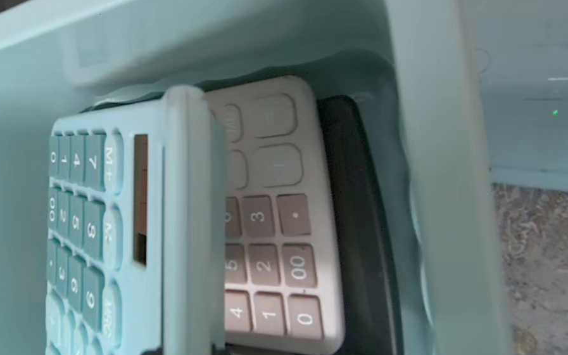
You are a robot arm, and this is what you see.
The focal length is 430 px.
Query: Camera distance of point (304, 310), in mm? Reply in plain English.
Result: The distance between the lens and point (304, 310) is 188 mm.
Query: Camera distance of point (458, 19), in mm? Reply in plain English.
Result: The distance between the lens and point (458, 19) is 85 mm.
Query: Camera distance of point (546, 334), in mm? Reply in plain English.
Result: The distance between the lens and point (546, 334) is 223 mm.
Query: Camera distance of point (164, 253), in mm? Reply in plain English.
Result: The distance between the lens and point (164, 253) is 82 mm.
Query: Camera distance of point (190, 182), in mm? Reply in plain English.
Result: The distance between the lens and point (190, 182) is 80 mm.
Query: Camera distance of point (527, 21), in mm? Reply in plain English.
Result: The distance between the lens and point (527, 21) is 172 mm.
